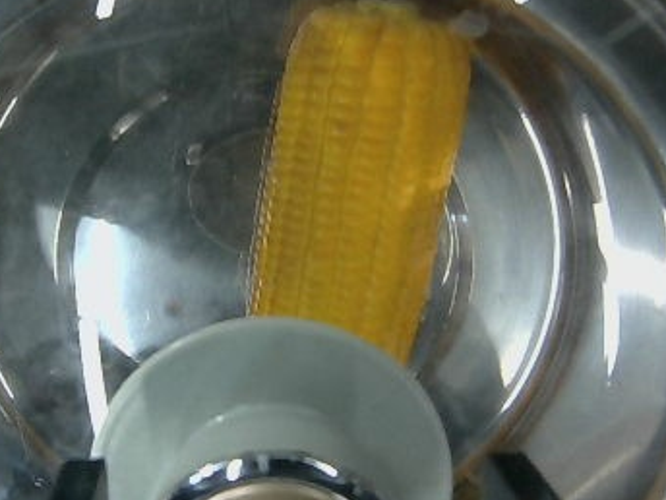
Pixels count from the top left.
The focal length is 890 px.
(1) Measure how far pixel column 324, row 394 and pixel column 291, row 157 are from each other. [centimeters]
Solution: 9.2 cm
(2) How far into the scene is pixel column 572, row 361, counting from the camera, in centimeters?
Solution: 29.1 cm
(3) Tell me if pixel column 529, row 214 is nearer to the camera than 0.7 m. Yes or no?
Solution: yes
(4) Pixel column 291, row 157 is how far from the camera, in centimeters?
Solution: 23.9 cm
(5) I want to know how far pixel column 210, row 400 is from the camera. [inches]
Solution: 6.3 in
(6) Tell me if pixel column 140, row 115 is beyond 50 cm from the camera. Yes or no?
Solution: no
